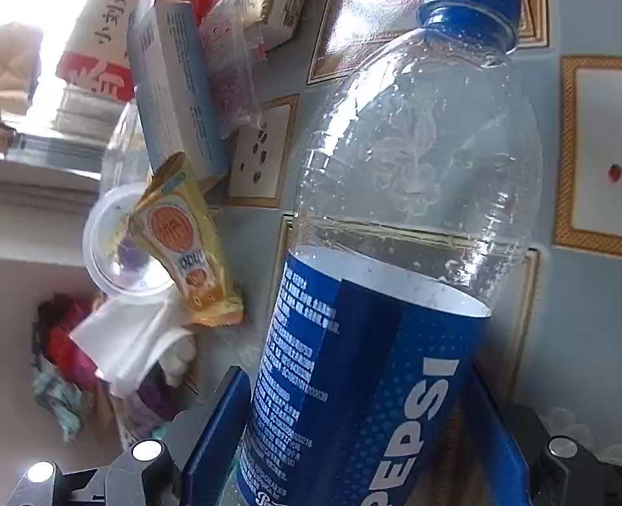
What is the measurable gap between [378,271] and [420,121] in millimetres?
33

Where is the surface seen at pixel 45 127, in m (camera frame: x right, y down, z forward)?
(-1.751, -0.830, 2.072)

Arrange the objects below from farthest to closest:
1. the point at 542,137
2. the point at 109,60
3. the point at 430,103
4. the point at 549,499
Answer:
1. the point at 109,60
2. the point at 542,137
3. the point at 430,103
4. the point at 549,499

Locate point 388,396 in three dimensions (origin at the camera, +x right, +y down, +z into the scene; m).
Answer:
(0.016, 0.030, 0.079)

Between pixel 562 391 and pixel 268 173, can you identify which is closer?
pixel 562 391

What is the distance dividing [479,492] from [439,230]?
0.282 feet

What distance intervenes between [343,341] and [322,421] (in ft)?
0.063

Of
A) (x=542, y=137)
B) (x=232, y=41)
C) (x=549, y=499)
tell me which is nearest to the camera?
(x=549, y=499)

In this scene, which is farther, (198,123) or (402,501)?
(198,123)

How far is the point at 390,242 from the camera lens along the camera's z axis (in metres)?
0.080

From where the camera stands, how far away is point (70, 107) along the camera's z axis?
2.060 metres

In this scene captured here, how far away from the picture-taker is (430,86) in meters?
0.080

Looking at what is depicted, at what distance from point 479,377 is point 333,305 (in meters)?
0.050

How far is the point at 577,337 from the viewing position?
0.086 m

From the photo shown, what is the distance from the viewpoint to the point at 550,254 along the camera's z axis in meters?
0.096

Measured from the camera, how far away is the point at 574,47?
9.2 centimetres

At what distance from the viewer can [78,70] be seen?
10.04 inches

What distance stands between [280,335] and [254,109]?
0.151 meters

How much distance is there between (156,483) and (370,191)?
77 millimetres

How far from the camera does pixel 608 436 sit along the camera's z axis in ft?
0.242

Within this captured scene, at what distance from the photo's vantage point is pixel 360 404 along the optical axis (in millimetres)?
79

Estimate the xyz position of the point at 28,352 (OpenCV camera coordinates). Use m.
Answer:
(-1.148, 0.370, 1.256)

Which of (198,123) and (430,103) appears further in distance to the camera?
(198,123)
